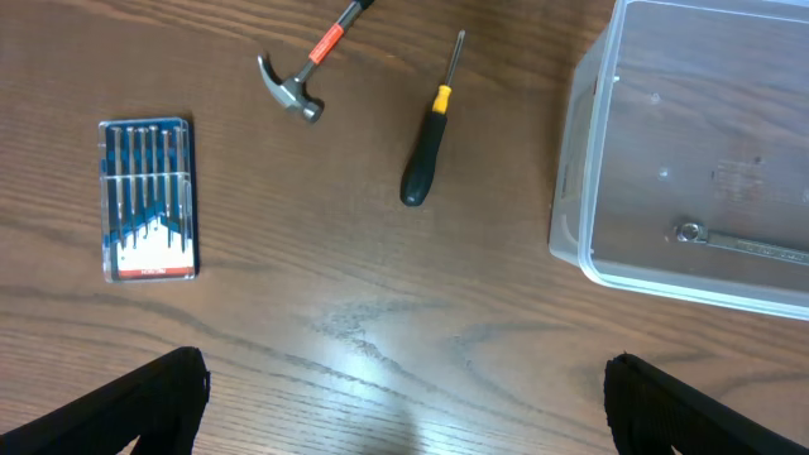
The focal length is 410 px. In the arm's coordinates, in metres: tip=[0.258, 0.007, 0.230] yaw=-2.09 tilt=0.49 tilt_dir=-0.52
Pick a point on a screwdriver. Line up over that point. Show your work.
Screwdriver: pixel (420, 171)
Where the gripper would land: (406, 278)
Error right in the picture ≈ 0.010 m
Error up in the picture ≈ 0.086 m
Picture right, in the arm's axes = (cos(yaw), sin(yaw)) = (cos(-2.09), sin(-2.09)) = (-0.496, -0.868)
Picture up, in the arm's axes = (-sin(yaw), cos(yaw)) = (0.868, -0.496)
Move = error right × picture right + error up × picture up = 0.010 × (-0.496, -0.868) + 0.086 × (0.868, -0.496) = (0.070, -0.051) m
Goal = tip + move = (0.258, 0.007) + (0.070, -0.051) = (0.328, -0.044) m
Distance to move = √(0.070² + (-0.051)²) = 0.087 m
Lined up already (within 0.02 m)? 0.087 ≥ 0.02, so no
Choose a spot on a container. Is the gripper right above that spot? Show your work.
Container: pixel (687, 143)
Where the gripper would land: (406, 278)
Error right in the picture ≈ 0.228 m
Error up in the picture ≈ 0.113 m
Picture right, in the arm's axes = (cos(yaw), sin(yaw)) = (cos(-2.09), sin(-2.09)) = (-0.496, -0.868)
Picture up, in the arm's axes = (-sin(yaw), cos(yaw)) = (0.868, -0.496)
Move = error right × picture right + error up × picture up = 0.228 × (-0.496, -0.868) + 0.113 × (0.868, -0.496) = (-0.015, -0.254) m
Goal = tip + move = (0.258, 0.007) + (-0.015, -0.254) = (0.243, -0.247) m
Distance to move = √((-0.015)² + (-0.254)²) = 0.254 m
Lined up (within 0.02 m)? 0.254 ≥ 0.02, so no
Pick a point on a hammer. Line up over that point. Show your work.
Hammer: pixel (287, 90)
Where the gripper would land: (406, 278)
Error right in the picture ≈ -0.099 m
Error up in the picture ≈ 0.152 m
Picture right, in the arm's axes = (cos(yaw), sin(yaw)) = (cos(-2.09), sin(-2.09)) = (-0.496, -0.868)
Picture up, in the arm's axes = (-sin(yaw), cos(yaw)) = (0.868, -0.496)
Move = error right × picture right + error up × picture up = -0.099 × (-0.496, -0.868) + 0.152 × (0.868, -0.496) = (0.181, 0.011) m
Goal = tip + move = (0.258, 0.007) + (0.181, 0.011) = (0.439, 0.018) m
Distance to move = √(0.181² + 0.011²) = 0.181 m
Lined up already (within 0.02 m)? 0.181 ≥ 0.02, so no
